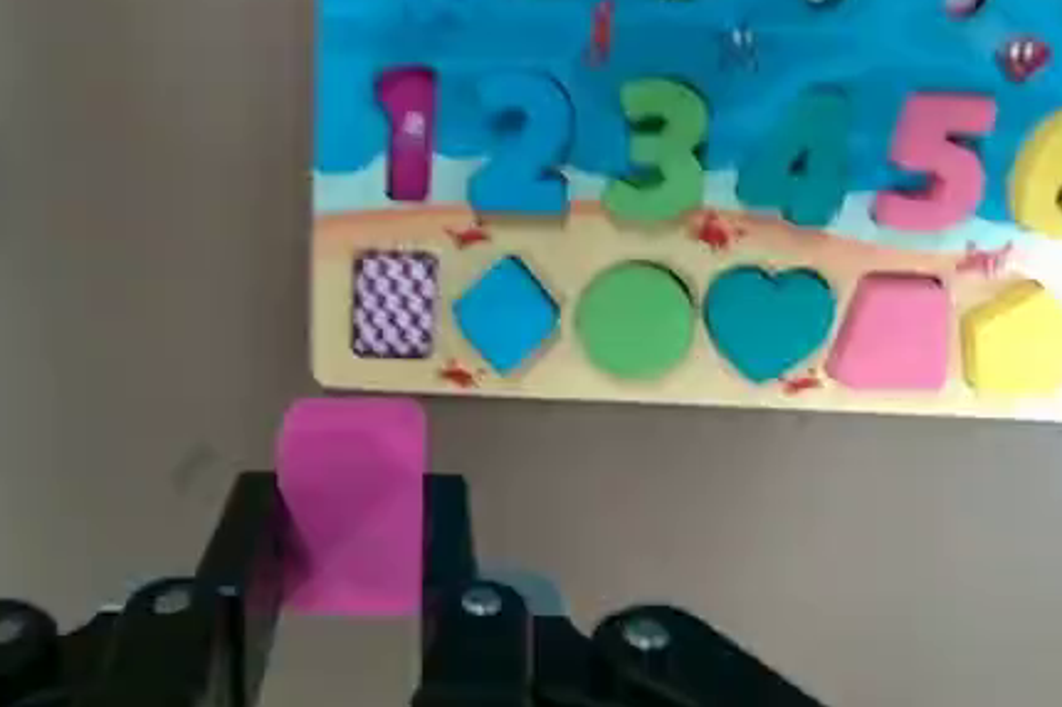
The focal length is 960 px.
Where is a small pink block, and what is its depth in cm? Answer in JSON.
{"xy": [349, 453], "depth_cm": 14.6}
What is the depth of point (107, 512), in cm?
30.5
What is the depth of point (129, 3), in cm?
25.8
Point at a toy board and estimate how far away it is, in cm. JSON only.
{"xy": [744, 82], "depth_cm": 25.8}
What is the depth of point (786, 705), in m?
0.090
